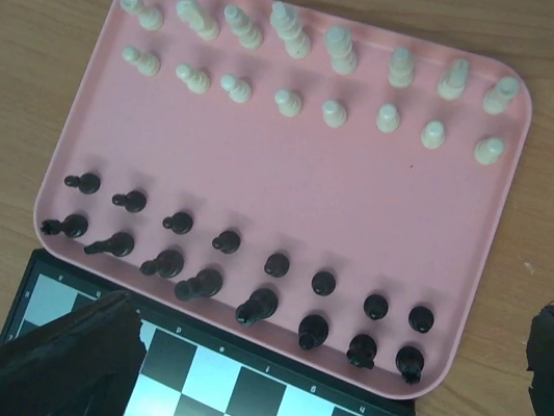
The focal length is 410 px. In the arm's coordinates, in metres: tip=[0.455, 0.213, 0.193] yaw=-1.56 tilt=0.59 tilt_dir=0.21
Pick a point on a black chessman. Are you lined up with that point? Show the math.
Black chessman: at (75, 225)
Spot straight below the gripper: (374, 264)
Offset right in the image ≈ -0.213 m
Offset up in the image ≈ 0.023 m
Image right, in the arm's axes = (cos(yaw), sin(yaw)) = (cos(-1.56), sin(-1.56)) = (0.011, -1.000)
Image up, in the arm's axes = (-sin(yaw), cos(yaw)) = (1.000, 0.011)
Move = offset right × image right + offset up × image up = -0.213 × (0.011, -1.000) + 0.023 × (1.000, 0.011) = (0.021, 0.213) m
New position = tip + move = (0.455, 0.213) + (0.021, 0.213) = (0.476, 0.426) m
Distance to move = √(0.021² + 0.213²) = 0.214 m
Lined up (within 0.02 m)? 0.214 ≥ 0.02, so no
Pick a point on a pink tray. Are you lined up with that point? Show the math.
Pink tray: at (361, 204)
Spot straight below the gripper: (374, 264)
Offset right in the image ≈ -0.009 m
Offset up in the image ≈ 0.039 m
Image right, in the arm's axes = (cos(yaw), sin(yaw)) = (cos(-1.56), sin(-1.56)) = (0.011, -1.000)
Image up, in the arm's axes = (-sin(yaw), cos(yaw)) = (1.000, 0.011)
Move = offset right × image right + offset up × image up = -0.009 × (0.011, -1.000) + 0.039 × (1.000, 0.011) = (0.039, 0.009) m
New position = tip + move = (0.455, 0.213) + (0.039, 0.009) = (0.494, 0.222) m
Distance to move = √(0.039² + 0.009²) = 0.040 m
Lined up (within 0.02 m)? 0.040 ≥ 0.02, so no
